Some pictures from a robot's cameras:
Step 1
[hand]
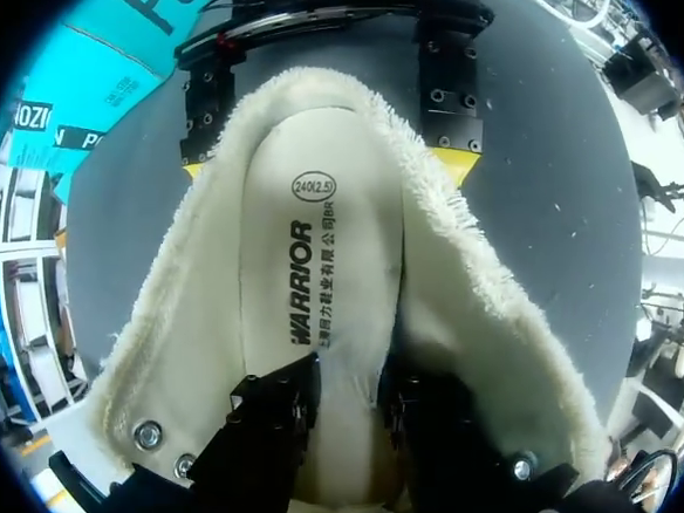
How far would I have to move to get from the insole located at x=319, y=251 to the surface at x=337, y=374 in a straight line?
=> Approx. 50 mm.
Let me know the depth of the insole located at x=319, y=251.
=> Approx. 92 mm.
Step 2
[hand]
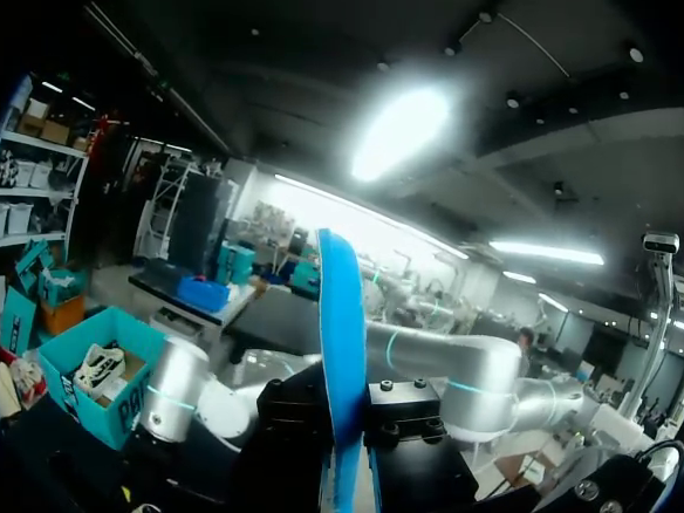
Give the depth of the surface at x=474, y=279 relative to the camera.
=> Approx. 5455 mm.
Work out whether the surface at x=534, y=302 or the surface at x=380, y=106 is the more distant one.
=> The surface at x=534, y=302.
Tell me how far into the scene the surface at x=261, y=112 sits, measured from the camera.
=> Approx. 4076 mm.
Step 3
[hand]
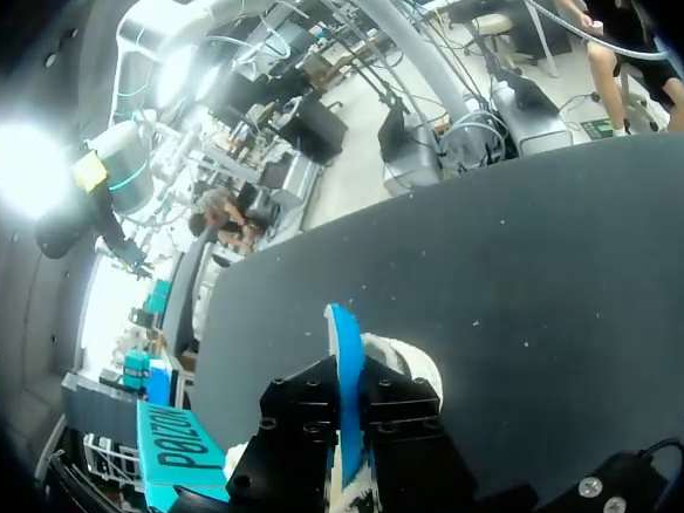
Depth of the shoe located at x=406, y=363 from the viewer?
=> Approx. 123 mm.
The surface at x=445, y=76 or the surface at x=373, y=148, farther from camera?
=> The surface at x=373, y=148.
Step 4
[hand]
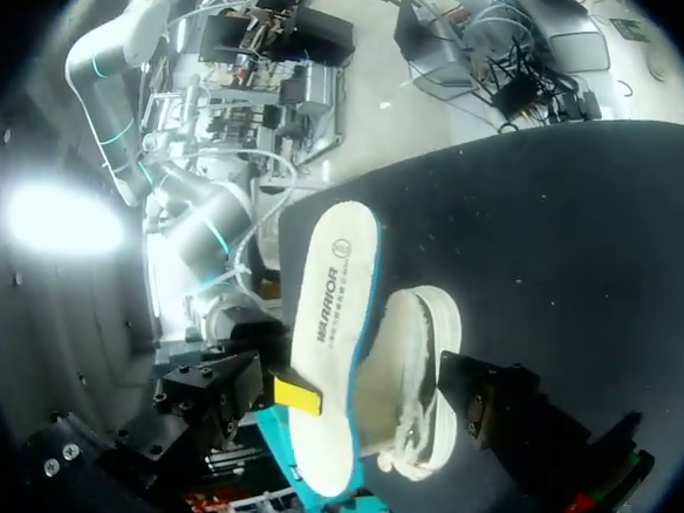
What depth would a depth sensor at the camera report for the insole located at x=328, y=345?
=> Approx. 156 mm.
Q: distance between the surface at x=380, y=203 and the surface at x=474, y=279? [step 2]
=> Approx. 2982 mm.
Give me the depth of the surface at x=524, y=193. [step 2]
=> Approx. 2806 mm.
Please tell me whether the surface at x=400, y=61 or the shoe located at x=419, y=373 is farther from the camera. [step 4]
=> The surface at x=400, y=61.
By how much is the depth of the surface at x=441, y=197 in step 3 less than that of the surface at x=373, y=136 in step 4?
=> 1209 mm.
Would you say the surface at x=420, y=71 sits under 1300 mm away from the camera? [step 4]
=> Yep.
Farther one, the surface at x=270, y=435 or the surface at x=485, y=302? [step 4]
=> The surface at x=270, y=435.
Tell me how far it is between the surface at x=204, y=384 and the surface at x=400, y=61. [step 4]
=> Approx. 1680 mm.
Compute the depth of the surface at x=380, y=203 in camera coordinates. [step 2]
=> Approx. 5693 mm.
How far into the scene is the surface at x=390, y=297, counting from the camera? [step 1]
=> Approx. 89 mm.
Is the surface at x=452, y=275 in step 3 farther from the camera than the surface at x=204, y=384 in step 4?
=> Yep.
